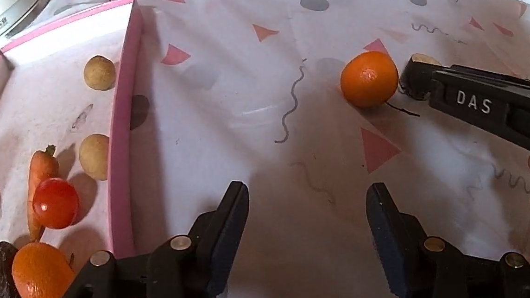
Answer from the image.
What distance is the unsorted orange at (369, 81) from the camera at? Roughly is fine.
Somewhere near 18cm.
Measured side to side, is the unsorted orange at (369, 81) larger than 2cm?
yes
